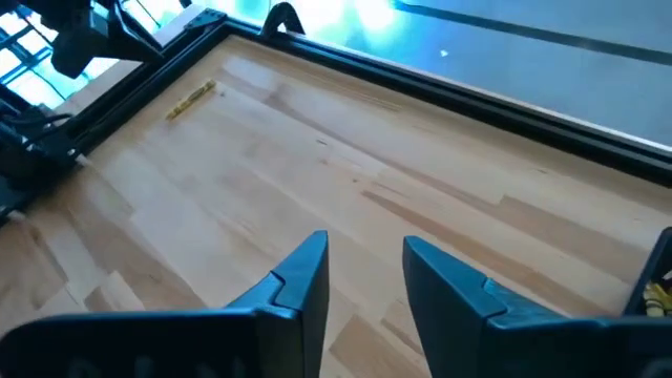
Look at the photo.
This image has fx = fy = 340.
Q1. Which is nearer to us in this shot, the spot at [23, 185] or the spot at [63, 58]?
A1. The spot at [63, 58] is closer.

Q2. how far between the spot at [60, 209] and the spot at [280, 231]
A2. Just about 332 millimetres.

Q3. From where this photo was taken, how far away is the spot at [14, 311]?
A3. That's 379 millimetres.

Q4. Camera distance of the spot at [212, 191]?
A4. Approximately 404 millimetres.

